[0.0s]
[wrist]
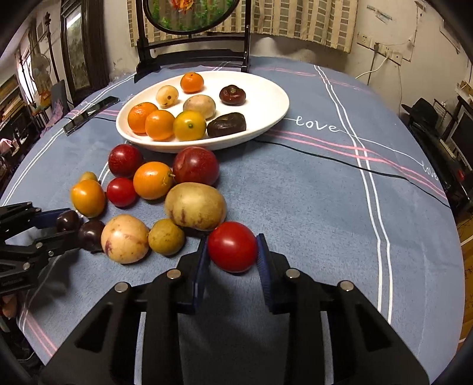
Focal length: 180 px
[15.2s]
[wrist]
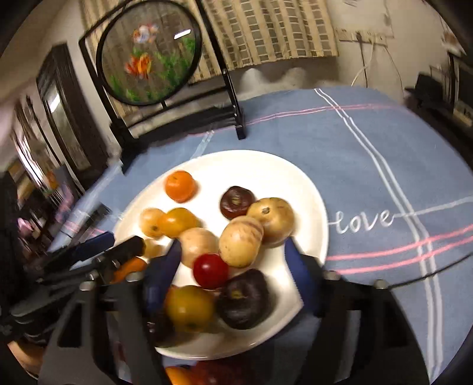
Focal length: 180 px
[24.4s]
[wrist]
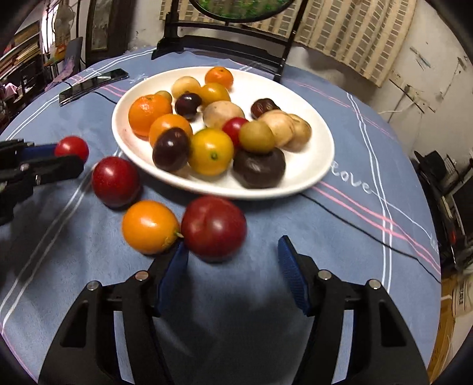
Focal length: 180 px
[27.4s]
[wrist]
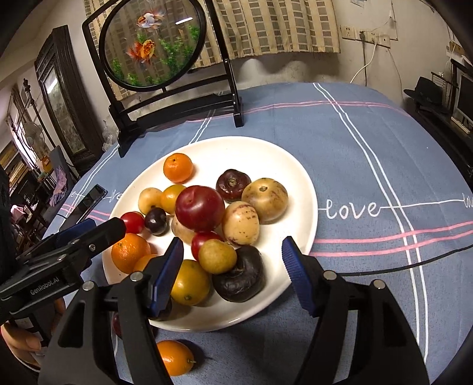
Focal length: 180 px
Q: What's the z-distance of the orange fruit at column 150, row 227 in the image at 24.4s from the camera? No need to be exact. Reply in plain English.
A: Measured from the camera, the orange fruit at column 150, row 227 in the image at 24.4s is 9 cm away.
